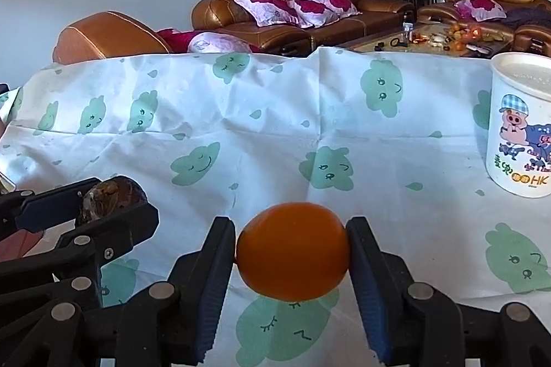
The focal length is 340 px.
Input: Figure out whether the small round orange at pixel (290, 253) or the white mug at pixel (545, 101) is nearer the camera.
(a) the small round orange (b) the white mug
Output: (a) the small round orange
